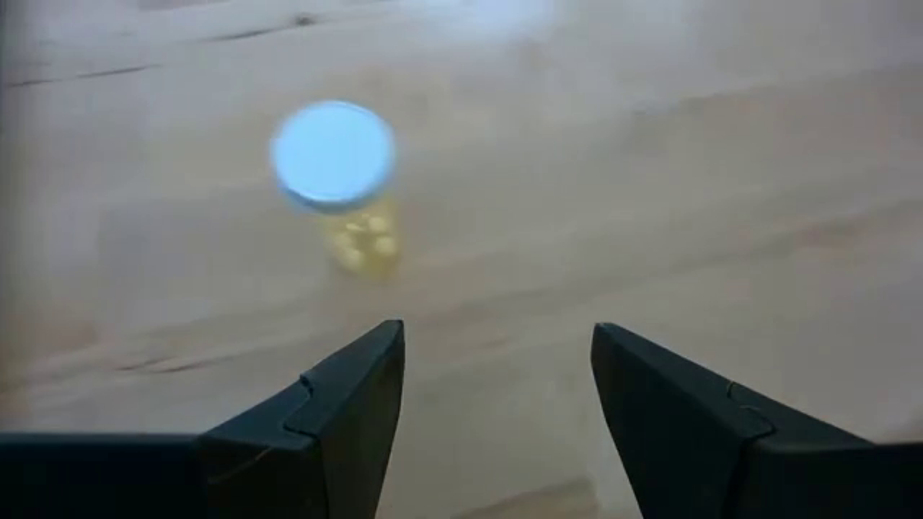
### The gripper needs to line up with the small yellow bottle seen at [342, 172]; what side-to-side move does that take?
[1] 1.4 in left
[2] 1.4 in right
[1]

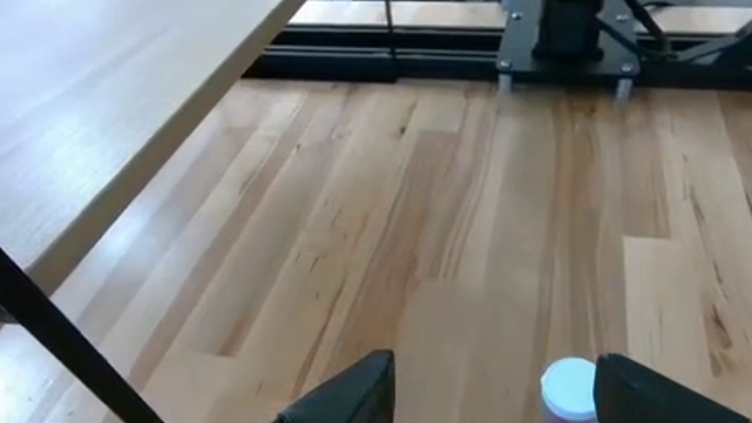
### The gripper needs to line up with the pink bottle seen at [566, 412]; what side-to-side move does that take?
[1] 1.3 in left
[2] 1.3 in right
[2]

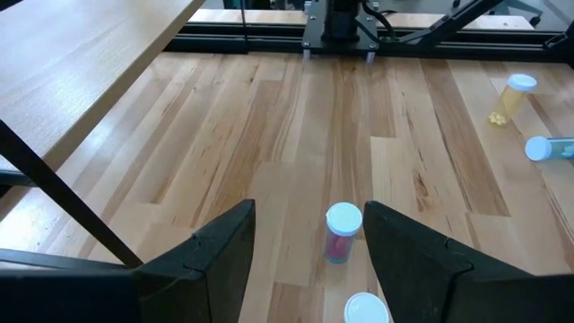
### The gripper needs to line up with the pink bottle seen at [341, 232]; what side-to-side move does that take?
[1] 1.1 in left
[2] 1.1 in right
[2]

